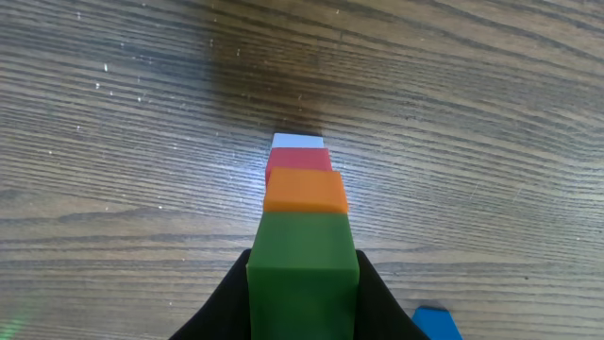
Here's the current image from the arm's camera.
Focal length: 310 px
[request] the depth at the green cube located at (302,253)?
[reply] ~83mm.
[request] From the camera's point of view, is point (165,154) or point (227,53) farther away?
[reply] Point (165,154).
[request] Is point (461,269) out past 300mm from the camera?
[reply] No.
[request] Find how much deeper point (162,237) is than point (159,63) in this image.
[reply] ~46mm.
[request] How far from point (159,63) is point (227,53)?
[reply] ~34mm.
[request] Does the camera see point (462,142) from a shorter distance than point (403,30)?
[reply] No.
